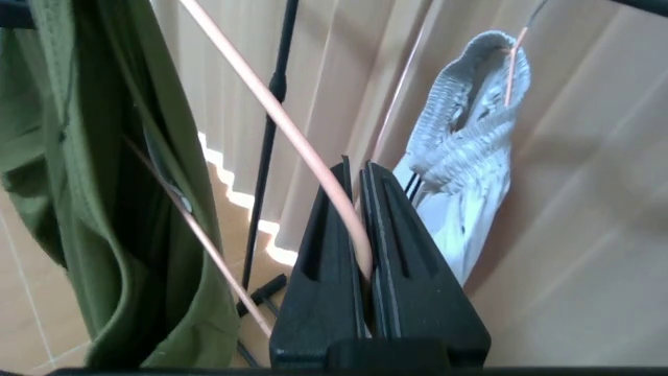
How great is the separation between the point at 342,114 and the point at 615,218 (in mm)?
550

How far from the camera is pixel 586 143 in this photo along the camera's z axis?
0.500m

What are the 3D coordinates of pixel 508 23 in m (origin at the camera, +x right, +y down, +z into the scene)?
(0.254, -0.239, 0.493)

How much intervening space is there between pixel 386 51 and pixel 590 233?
0.486 m

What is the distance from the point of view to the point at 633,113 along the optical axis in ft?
1.478

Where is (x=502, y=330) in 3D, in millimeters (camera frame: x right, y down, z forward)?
(376, 316, 755)

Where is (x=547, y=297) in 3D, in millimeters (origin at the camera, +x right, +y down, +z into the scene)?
(409, 208, 649)

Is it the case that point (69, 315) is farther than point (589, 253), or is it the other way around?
point (69, 315)

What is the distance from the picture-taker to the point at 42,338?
94.8cm

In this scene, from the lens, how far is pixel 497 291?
72.0 centimetres

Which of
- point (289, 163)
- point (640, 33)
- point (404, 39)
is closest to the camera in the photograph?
point (640, 33)

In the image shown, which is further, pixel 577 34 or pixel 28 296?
pixel 28 296

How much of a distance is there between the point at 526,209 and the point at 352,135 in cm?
41.6

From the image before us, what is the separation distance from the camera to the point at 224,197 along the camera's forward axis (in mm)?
1416

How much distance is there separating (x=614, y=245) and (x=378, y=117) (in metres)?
0.480

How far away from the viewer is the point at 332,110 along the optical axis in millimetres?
816

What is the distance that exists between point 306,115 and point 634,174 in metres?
0.629

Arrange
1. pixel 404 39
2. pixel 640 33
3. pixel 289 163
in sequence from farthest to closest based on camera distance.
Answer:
pixel 289 163
pixel 404 39
pixel 640 33

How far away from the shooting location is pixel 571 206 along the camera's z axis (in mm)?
552

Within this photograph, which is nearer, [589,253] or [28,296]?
[589,253]

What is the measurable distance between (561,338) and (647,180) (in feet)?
1.192

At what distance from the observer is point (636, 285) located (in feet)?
1.774

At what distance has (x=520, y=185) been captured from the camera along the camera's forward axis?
591mm
